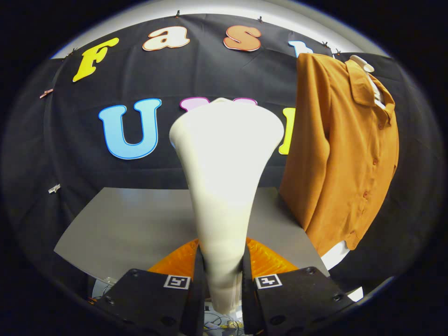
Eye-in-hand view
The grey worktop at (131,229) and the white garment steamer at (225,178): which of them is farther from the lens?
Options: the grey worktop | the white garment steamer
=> the grey worktop
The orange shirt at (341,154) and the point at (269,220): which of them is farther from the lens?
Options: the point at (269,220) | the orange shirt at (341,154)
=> the point at (269,220)
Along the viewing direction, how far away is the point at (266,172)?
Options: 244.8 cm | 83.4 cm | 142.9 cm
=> 83.4 cm
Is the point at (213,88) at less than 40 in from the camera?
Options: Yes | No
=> Yes
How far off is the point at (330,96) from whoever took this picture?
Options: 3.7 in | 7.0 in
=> 7.0 in
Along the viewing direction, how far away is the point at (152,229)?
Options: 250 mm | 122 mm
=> 250 mm
